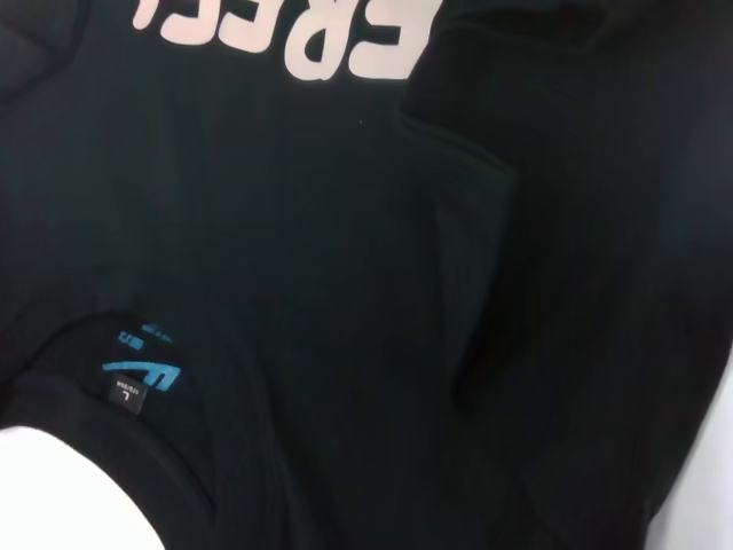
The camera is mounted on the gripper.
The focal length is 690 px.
* **camera range to the surface at (42, 81):** 0.382 m
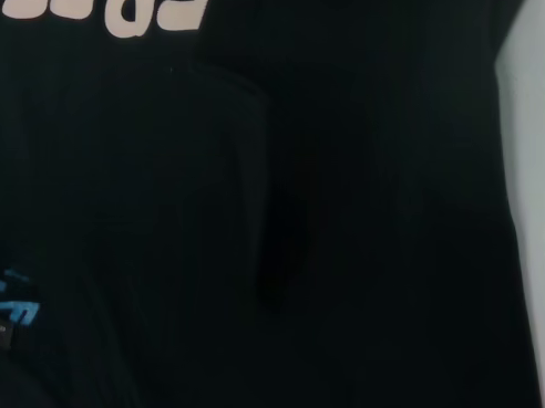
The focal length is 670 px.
* **camera range to the surface at (197, 258):** 0.278 m
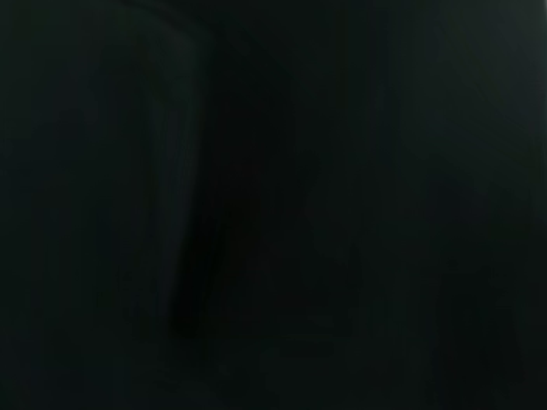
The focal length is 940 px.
* **camera range to the surface at (159, 162):** 0.254 m
